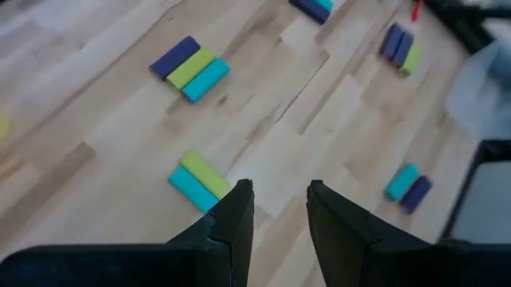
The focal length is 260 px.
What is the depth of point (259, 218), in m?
0.369
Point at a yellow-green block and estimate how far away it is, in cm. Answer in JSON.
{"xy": [201, 59], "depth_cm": 36.8}
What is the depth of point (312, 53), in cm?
44.5
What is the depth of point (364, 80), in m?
0.470
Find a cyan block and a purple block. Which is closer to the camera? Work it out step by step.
Cyan block: at (217, 70), depth: about 37.2 cm
Purple block: at (410, 202), depth: about 43.8 cm
Compare the depths: 37.2 < 43.8
Answer: cyan block
